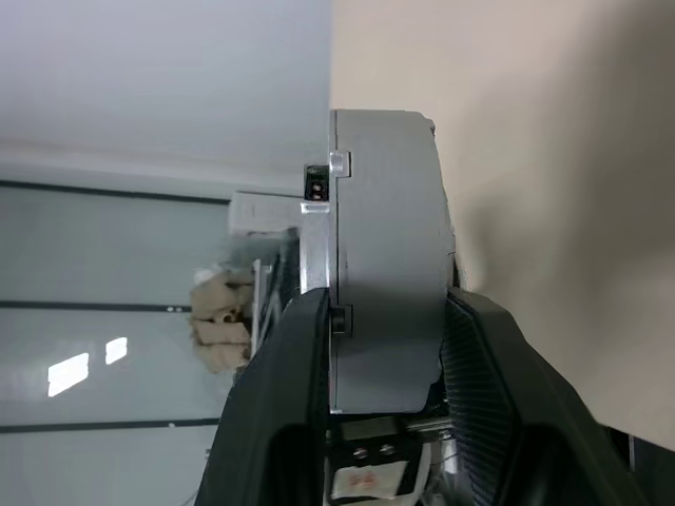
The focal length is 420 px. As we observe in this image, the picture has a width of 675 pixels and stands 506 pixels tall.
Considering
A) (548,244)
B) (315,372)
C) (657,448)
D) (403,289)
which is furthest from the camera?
(548,244)

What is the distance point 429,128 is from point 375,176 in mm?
24

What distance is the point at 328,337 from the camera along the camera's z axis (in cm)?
8.0

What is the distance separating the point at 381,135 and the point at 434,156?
14 mm

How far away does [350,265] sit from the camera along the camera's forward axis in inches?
3.53

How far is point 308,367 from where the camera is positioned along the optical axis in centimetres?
6.5

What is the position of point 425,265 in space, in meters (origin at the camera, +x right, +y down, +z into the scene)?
(0.020, 0.003, 0.090)

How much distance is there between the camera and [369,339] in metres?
0.09

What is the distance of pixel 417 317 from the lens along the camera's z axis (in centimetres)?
9.1

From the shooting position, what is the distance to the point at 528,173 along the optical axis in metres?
0.20

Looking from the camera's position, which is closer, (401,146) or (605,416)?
(401,146)

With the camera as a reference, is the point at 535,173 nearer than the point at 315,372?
No

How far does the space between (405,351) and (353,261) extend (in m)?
0.02

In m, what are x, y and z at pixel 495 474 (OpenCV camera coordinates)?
(0.026, 0.036, 0.067)

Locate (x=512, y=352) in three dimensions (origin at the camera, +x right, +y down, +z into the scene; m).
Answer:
(0.030, 0.016, 0.068)

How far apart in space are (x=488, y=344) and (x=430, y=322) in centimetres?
2.2

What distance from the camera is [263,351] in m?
0.07

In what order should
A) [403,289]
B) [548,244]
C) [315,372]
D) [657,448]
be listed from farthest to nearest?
[548,244] > [657,448] > [403,289] > [315,372]

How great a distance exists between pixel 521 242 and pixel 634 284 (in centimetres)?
6.2

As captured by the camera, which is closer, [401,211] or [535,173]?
[401,211]

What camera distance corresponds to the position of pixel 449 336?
88 millimetres

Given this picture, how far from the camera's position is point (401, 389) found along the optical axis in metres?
0.10
